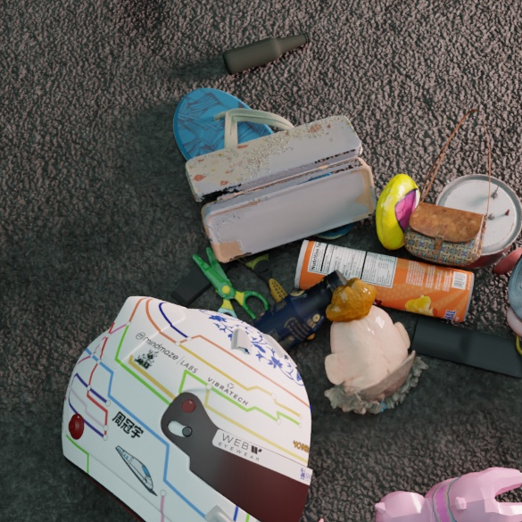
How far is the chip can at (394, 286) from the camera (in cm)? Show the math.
Edges: (297, 263), (470, 298)
Physical size across the line of sight ≈ 21.7 cm
Size in the image = √((470 − 297)² + (298 − 263)²) = 177 px
Focal length ≈ 820 px
Depth = focal length × physical size / size in the image = 820 × 21.7 / 177 = 100.5 cm
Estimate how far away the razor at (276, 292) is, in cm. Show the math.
Edges: (259, 255), (301, 341)
Physical size across the line of sight ≈ 12.1 cm
Size in the image = √((301 − 259)² + (341 − 255)²) = 96 px
Depth = focal length × physical size / size in the image = 820 × 12.1 / 96 = 103.4 cm
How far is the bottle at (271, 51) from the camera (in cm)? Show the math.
Edges: (224, 64), (309, 38)
Physical size across the line of sight ≈ 12.2 cm
Size in the image = √((309 − 224)² + (64 − 38)²) = 89 px
Depth = focal length × physical size / size in the image = 820 × 12.2 / 89 = 112.4 cm
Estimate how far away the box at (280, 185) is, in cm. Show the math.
Edges: (194, 197), (361, 144)
Physical size across the line of sight ≈ 22.0 cm
Size in the image = √((361 − 194)² + (197 − 144)²) = 175 px
Depth = focal length × physical size / size in the image = 820 × 22.0 / 175 = 103.1 cm
